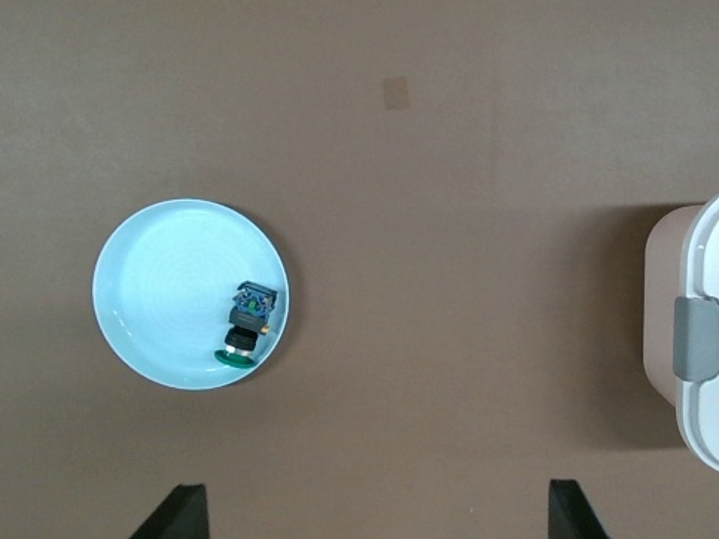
the light blue plate width - 0.183 m
the light blue plate distance to camera - 0.559 m
